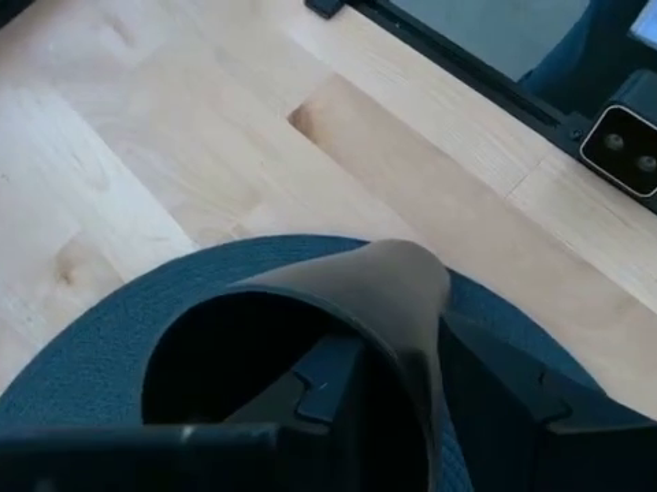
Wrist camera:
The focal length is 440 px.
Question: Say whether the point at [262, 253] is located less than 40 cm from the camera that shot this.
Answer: Yes

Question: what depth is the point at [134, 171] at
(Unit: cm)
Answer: Roughly 29.5 cm from the viewpoint.

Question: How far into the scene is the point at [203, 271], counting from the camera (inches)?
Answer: About 10.0 in from the camera.

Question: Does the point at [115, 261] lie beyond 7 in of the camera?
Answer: Yes

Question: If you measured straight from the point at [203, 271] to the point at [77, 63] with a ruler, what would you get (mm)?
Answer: That's roughly 206 mm.

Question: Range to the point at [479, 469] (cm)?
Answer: I'd say 8.0 cm.

